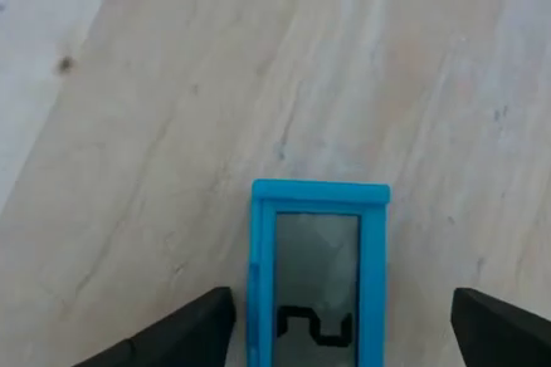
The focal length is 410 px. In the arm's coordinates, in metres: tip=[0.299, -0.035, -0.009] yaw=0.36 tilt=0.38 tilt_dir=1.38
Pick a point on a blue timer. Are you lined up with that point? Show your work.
Blue timer: pixel (317, 224)
Where the gripper would land: (337, 301)
Error right in the picture: about -0.009 m
Error up in the picture: about 0.021 m
Picture right, in the arm's axes = (cos(yaw), sin(yaw)) = (cos(0.36), sin(0.36)) = (0.936, 0.352)
Picture up, in the arm's axes = (-sin(yaw), cos(yaw)) = (-0.352, 0.936)
Move = error right * picture right + error up * picture up = -0.009 * (0.936, 0.352) + 0.021 * (-0.352, 0.936) = (-0.016, 0.016) m
Goal = tip + move = (0.299, -0.035) + (-0.016, 0.016) = (0.283, -0.019) m
Length of the move = sqrt((-0.016)^2 + 0.016^2) = 0.023 m
Lined up (within 0.02 m)? 0.023 >= 0.02, so no
